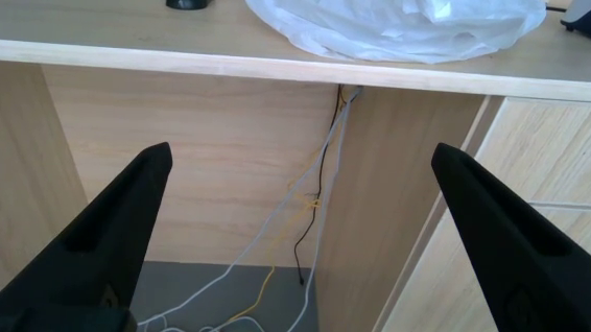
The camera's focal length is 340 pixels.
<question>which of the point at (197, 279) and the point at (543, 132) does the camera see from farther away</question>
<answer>point at (197, 279)</answer>
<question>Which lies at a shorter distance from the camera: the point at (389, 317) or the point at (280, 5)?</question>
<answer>point at (280, 5)</answer>
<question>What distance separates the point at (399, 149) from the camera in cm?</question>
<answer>53.3</answer>
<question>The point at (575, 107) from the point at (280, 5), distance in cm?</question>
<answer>28.9</answer>
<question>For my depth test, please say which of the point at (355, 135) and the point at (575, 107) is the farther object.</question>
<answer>point at (355, 135)</answer>
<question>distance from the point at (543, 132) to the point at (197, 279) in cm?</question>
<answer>106.8</answer>
